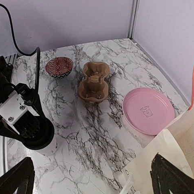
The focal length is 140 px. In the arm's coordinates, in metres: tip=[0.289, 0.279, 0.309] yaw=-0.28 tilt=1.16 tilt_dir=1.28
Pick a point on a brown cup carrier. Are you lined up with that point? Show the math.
Brown cup carrier: at (94, 80)
Going straight down, the gripper lands at: (90, 187)
Gap right in the image ≈ 0.015 m
Gap up in the image ≈ 0.353 m
Image right, in the arm's axes = (cos(yaw), sin(yaw)) = (cos(-0.28), sin(-0.28)) = (0.961, -0.276)
Image up, in the arm's axes = (-sin(yaw), cos(yaw)) = (0.276, 0.961)
Move = gap right · image right + gap up · image up = 0.015 · (0.961, -0.276) + 0.353 · (0.276, 0.961) = (0.112, 0.335) m
Target = tip + move = (0.289, 0.279) + (0.112, 0.335) = (0.401, 0.614) m
Length of the move = √(0.112² + 0.335²) = 0.353 m
Lined up (within 0.02 m)? 0.353 ≥ 0.02, so no
